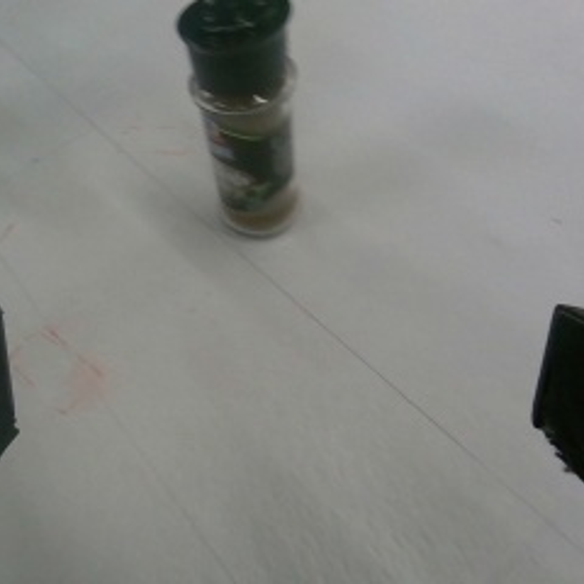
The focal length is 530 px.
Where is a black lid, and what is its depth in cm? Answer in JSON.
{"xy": [229, 30], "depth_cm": 17.7}
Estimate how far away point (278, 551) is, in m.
0.182
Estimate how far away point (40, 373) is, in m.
0.235
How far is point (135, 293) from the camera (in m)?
0.253
